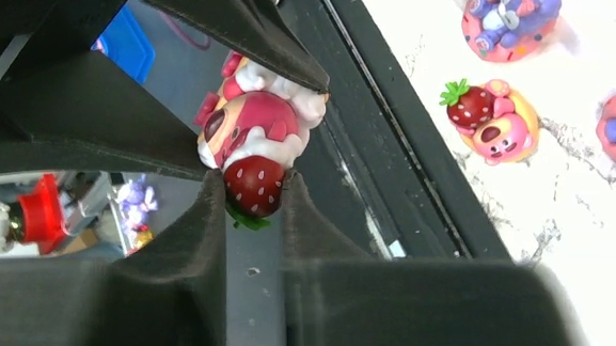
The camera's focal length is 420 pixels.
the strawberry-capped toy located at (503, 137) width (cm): 5
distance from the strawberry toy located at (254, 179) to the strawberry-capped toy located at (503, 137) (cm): 23
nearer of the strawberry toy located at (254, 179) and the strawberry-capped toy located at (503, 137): strawberry toy
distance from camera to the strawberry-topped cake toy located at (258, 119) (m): 0.14
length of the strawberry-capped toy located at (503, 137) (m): 0.07
